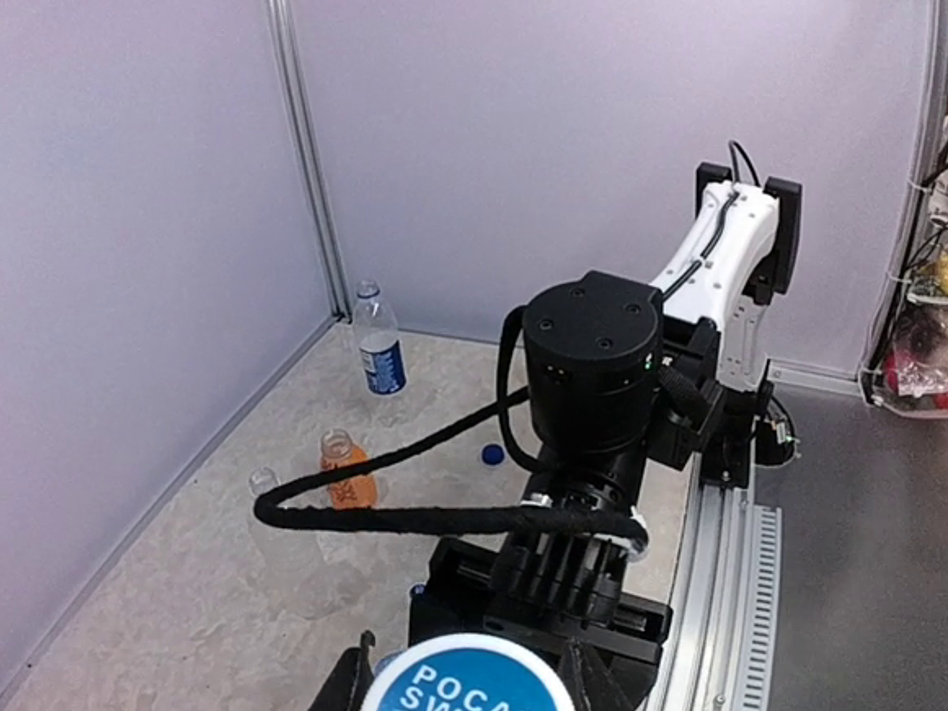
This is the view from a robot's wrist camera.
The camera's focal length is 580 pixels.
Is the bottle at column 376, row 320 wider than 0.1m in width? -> no
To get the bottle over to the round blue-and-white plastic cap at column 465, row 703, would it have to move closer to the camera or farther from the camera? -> closer
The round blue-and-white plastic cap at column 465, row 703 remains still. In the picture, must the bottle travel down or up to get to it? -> down
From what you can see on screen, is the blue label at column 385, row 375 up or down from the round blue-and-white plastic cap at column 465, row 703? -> up
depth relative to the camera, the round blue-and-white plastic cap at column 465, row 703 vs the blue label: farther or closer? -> closer
